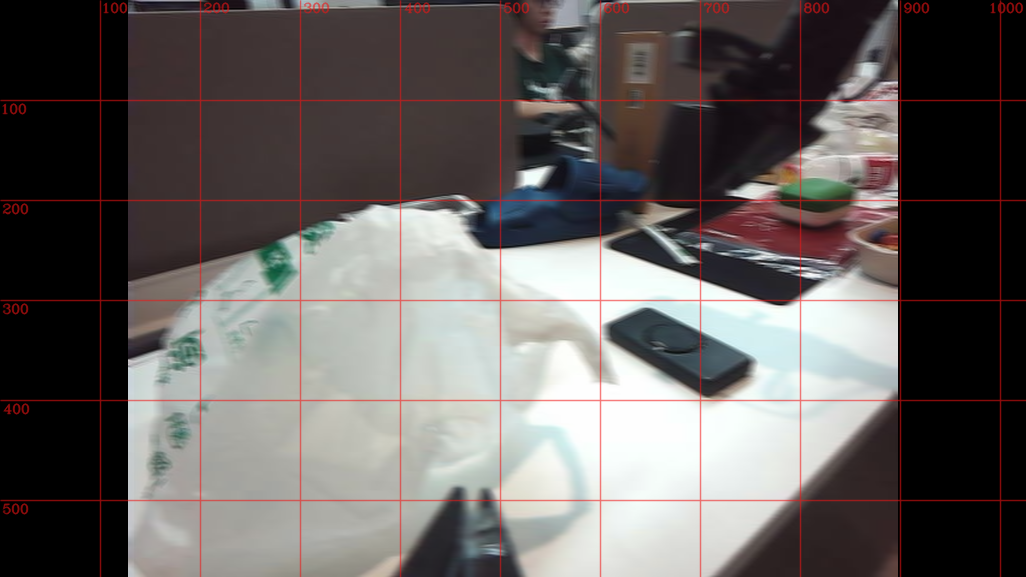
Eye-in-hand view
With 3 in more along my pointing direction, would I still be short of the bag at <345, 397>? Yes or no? Yes.
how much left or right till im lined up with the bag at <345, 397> Left 3.8 in.
